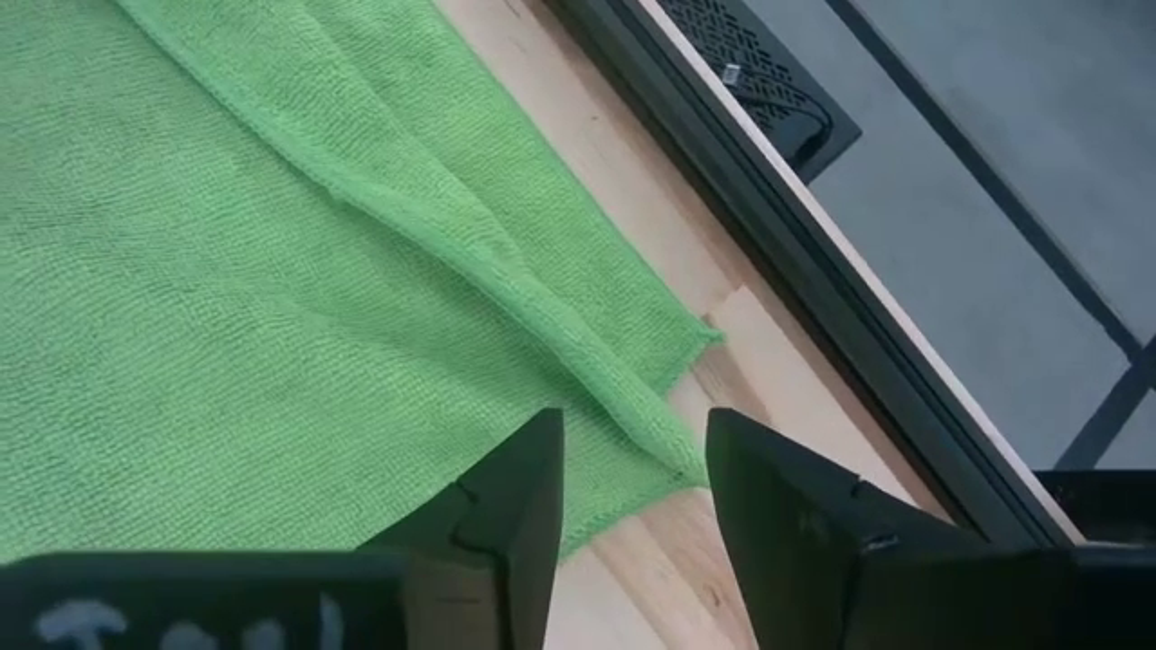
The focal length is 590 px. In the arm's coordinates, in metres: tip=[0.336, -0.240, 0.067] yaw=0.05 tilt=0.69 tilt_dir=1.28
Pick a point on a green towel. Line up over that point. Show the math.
Green towel: at (322, 278)
Spot straight below the gripper: (548, 456)
Error right in the image ≈ -0.072 m
Error up in the image ≈ 0.054 m
Image right, in the arm's axes = (cos(yaw), sin(yaw)) = (cos(0.05), sin(0.05)) = (0.999, 0.050)
Image up, in the arm's axes = (-sin(yaw), cos(yaw)) = (-0.050, 0.999)
Move = error right × image right + error up × image up = -0.072 × (0.999, 0.050) + 0.054 × (-0.050, 0.999) = (-0.075, 0.050) m
Target = tip + move = (0.336, -0.240) + (-0.075, 0.050) = (0.261, -0.190) m
Length of the move = √((-0.075)² + 0.050²) = 0.090 m
Lined up before the move (within 0.02 m)? 0.090 ≥ 0.02, so no
